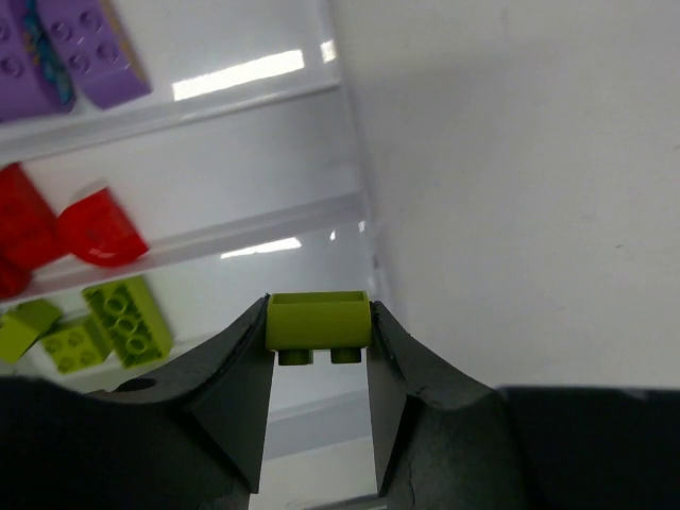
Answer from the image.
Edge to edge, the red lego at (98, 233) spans 0.039 metres.
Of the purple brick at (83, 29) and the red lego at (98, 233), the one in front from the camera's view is the purple brick.
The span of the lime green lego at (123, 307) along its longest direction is 0.060 metres.
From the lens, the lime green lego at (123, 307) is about 0.274 metres away.
